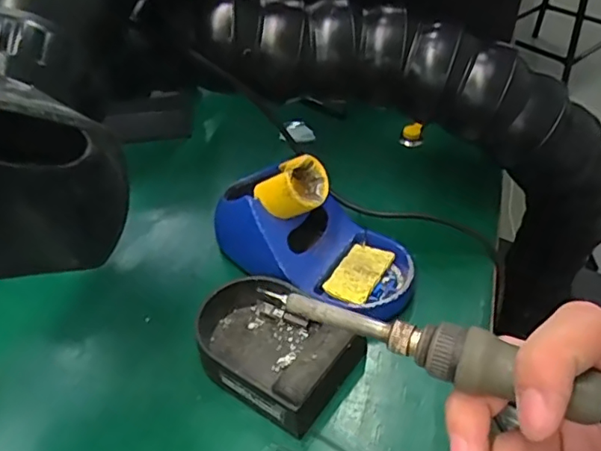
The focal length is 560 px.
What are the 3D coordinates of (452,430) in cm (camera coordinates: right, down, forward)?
(5.3, 7.1, 19.3)

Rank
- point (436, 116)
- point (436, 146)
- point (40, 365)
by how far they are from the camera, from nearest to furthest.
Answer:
point (40, 365) < point (436, 116) < point (436, 146)

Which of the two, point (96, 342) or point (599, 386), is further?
point (96, 342)

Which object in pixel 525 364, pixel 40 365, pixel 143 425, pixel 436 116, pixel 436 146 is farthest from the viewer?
pixel 436 146

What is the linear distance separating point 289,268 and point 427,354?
204mm

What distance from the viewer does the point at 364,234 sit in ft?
1.414

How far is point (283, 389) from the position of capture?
0.316 metres

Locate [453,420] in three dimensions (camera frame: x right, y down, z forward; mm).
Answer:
(53, 68, 193)

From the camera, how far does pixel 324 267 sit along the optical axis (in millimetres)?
407

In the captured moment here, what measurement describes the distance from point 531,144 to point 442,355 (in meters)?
0.284

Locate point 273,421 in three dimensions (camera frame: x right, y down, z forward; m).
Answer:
(-0.016, 0.119, 0.340)

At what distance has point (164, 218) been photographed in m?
0.483

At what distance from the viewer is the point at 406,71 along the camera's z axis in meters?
0.412

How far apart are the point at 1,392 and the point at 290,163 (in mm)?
245

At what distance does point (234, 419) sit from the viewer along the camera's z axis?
1.127ft

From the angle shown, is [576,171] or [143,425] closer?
[143,425]

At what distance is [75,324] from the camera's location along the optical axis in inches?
15.81

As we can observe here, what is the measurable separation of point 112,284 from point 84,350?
5.7 centimetres

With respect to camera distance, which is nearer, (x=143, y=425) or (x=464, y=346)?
(x=464, y=346)

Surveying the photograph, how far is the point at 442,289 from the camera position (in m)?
0.415

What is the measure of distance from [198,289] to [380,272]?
0.134m

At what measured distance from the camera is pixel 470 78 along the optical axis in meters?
0.416

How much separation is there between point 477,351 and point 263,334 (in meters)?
0.216
